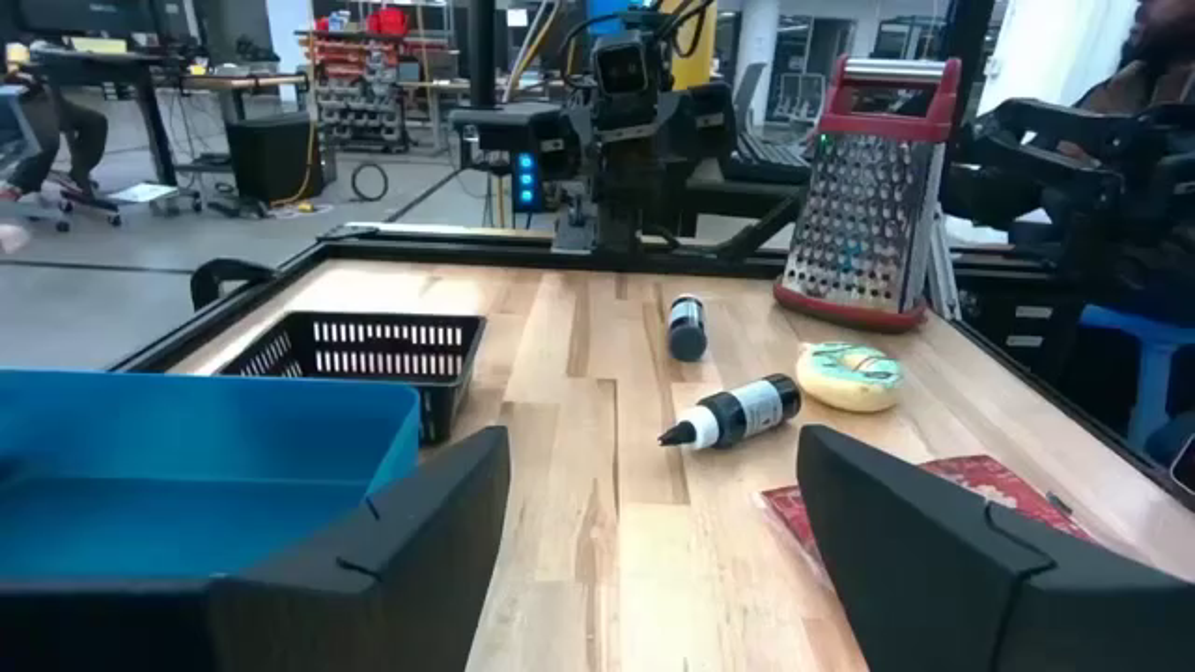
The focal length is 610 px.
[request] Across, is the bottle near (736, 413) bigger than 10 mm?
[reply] yes
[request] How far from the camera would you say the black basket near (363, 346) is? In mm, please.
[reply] 470 mm
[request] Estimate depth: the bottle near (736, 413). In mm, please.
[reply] 406 mm
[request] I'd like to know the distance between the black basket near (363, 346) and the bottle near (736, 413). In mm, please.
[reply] 287 mm
